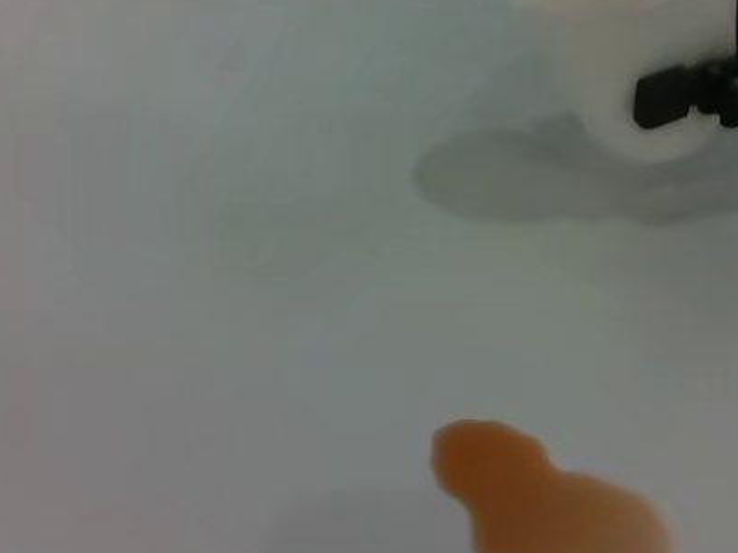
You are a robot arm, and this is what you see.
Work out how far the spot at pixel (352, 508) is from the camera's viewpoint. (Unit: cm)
Approx. 31.8 cm.
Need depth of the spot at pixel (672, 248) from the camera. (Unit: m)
Approx. 0.422 m.
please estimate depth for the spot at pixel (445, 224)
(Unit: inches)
Approx. 16.6 in.
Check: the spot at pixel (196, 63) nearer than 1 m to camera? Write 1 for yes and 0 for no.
1
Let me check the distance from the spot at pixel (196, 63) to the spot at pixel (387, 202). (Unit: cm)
Approx. 13.0 cm.
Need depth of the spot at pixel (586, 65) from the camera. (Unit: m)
Approx. 0.383 m.
